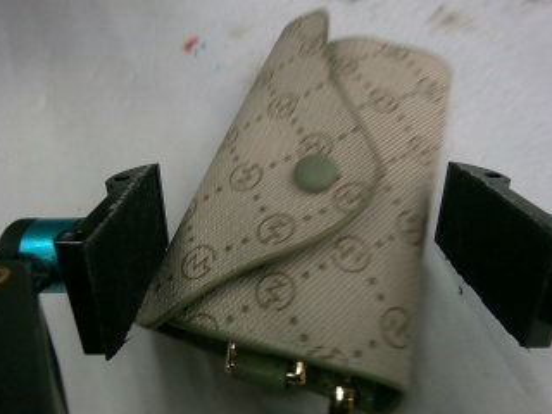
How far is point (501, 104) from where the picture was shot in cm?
13.4

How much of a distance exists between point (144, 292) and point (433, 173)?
0.262 feet

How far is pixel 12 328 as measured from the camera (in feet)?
0.175

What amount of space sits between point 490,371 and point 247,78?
0.128m

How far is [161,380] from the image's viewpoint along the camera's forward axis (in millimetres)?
100

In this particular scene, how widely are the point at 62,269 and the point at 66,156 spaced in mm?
90

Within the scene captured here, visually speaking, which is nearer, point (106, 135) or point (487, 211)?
point (487, 211)

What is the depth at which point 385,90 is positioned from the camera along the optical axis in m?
0.109

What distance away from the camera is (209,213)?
0.092 metres

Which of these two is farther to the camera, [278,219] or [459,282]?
[459,282]

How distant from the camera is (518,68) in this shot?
0.141 meters

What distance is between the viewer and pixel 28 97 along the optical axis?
0.526 ft

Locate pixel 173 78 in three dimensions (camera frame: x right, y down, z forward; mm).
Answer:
(-43, -54, 157)

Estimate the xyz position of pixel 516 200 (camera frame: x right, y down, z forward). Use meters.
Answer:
(0.046, -0.001, 0.072)

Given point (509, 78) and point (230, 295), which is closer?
point (230, 295)

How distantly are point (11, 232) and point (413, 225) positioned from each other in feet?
0.291

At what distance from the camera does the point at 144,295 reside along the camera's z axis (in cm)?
8.8

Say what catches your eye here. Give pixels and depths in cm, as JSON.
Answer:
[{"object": "beige monogram key pouch", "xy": [313, 233], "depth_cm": 7.9}]
